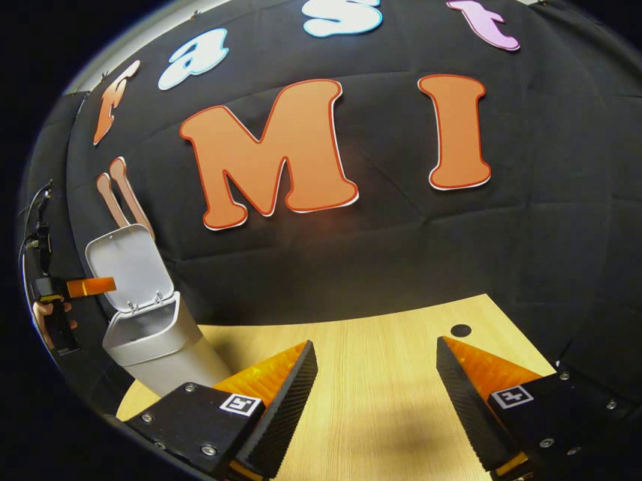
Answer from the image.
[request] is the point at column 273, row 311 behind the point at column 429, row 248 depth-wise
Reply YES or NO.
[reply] YES
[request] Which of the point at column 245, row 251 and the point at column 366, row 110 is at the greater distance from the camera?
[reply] the point at column 245, row 251
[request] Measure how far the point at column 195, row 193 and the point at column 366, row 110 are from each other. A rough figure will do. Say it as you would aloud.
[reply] forty-four centimetres
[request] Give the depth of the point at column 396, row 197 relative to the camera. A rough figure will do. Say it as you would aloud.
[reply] forty-eight centimetres
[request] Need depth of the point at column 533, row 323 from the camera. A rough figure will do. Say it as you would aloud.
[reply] fifty-four centimetres
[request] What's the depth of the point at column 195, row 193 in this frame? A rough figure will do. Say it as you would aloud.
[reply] fifty-three centimetres
